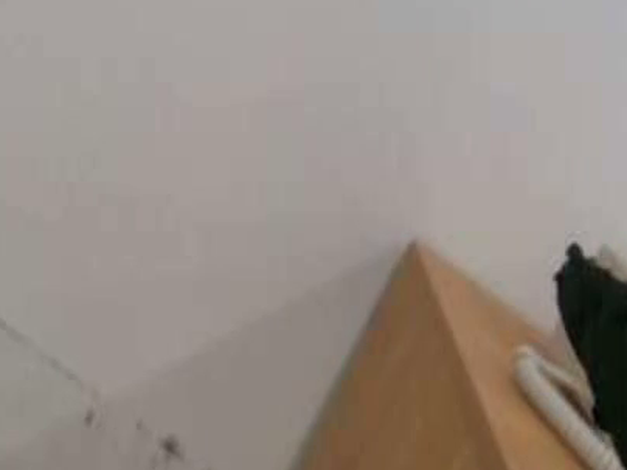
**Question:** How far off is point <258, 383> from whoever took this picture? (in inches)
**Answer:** 27.5 in or so.

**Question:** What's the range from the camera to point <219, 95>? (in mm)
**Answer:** Around 638 mm.

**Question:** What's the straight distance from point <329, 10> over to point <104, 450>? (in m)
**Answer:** Just about 0.371 m.

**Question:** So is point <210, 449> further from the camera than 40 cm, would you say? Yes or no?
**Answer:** Yes

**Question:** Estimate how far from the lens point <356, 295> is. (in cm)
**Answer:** Depth: 68.2 cm.

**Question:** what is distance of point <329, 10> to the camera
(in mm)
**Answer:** Depth: 627 mm.

